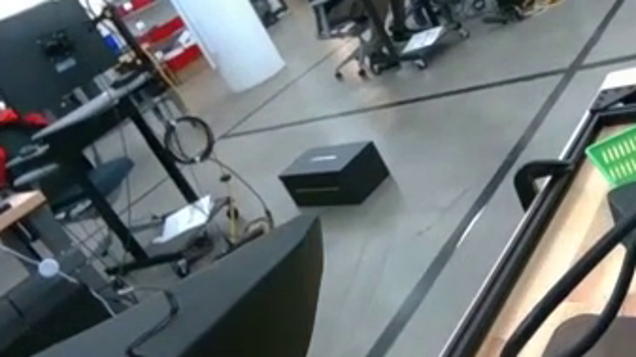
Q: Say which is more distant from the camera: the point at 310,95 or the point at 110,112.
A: point at 310,95
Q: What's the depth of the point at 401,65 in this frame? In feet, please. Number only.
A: 14.8
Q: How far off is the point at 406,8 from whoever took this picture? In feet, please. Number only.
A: 14.0
